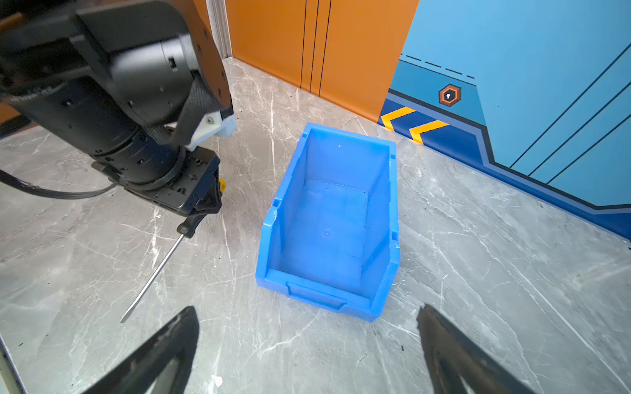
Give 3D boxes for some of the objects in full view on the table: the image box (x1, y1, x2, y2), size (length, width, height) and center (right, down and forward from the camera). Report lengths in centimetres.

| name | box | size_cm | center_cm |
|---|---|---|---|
| blue plastic bin | [256, 123, 400, 321] | [23.7, 15.0, 11.3] | [2.6, 2.4, 33.5] |

